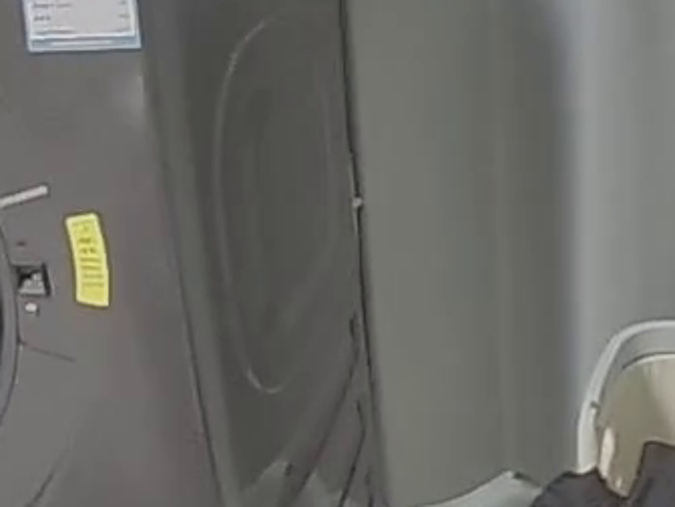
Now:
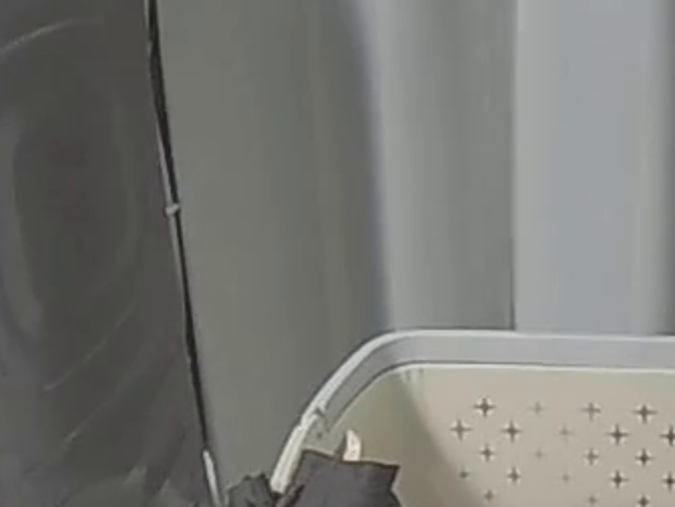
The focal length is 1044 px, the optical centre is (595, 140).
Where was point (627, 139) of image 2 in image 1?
out of view
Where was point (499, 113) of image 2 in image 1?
out of view
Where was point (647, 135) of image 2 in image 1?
out of view
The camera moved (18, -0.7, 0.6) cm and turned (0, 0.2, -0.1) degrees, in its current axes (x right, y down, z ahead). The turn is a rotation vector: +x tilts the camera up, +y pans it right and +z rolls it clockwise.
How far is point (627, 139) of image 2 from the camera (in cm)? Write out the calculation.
In image 1: out of view, so can't triangulate
Depth: about 97.3 cm
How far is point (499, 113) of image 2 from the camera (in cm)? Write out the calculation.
In image 1: out of view, so can't triangulate
Depth: about 103.1 cm
